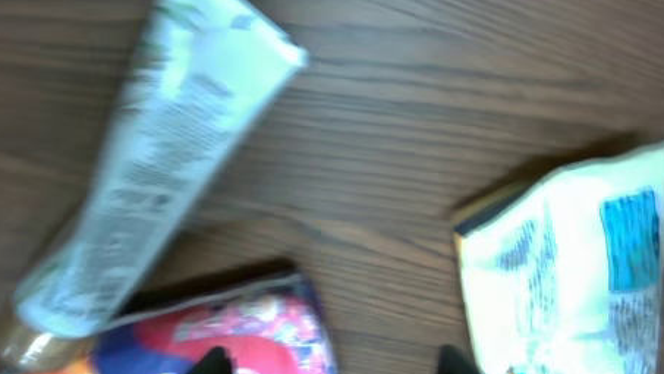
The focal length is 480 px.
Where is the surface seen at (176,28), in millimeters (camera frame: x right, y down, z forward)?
(-68, -69, 208)

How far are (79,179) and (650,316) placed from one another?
0.347 metres

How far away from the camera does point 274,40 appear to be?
23.8 centimetres

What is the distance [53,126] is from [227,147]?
94 mm

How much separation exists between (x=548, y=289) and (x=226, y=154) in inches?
8.19

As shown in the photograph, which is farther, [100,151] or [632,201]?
[632,201]

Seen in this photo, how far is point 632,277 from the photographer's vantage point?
0.283m

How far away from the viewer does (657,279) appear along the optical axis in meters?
0.288

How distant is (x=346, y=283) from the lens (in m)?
0.300

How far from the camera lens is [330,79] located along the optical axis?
0.857 feet

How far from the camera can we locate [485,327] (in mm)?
303

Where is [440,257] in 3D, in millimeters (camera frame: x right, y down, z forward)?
(69, 45, 304)

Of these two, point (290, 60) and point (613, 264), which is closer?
point (290, 60)

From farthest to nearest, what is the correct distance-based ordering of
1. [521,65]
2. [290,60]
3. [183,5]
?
[521,65] > [290,60] > [183,5]

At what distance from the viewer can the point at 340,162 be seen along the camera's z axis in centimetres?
27.6

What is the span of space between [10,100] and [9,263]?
0.093m

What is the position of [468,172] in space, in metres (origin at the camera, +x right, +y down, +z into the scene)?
(0.082, -0.009, 0.289)

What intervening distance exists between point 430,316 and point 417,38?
176mm

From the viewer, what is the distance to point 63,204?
0.259m

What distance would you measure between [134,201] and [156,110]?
0.045m

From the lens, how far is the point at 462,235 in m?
0.294

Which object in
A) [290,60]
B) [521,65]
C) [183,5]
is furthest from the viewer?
[521,65]

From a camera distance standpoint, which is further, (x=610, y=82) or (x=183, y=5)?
(x=610, y=82)
